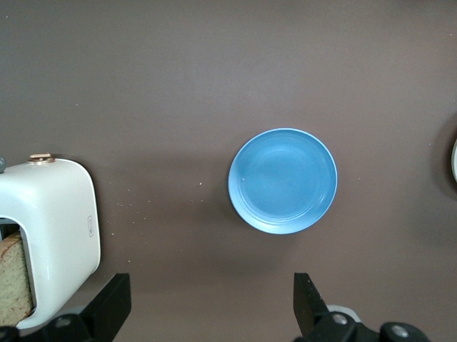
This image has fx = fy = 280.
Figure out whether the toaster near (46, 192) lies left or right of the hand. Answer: left
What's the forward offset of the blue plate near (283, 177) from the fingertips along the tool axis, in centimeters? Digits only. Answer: 35.9
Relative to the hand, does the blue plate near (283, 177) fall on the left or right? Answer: right
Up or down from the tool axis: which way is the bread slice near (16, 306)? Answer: down
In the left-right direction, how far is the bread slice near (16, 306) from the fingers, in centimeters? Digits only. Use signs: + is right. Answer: -27.9
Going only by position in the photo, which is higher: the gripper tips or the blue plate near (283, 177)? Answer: the blue plate near (283, 177)
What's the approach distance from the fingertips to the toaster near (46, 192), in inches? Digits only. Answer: 8.6
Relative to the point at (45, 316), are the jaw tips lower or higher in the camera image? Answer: higher
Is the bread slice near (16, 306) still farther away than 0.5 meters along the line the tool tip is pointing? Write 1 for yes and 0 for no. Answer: 0
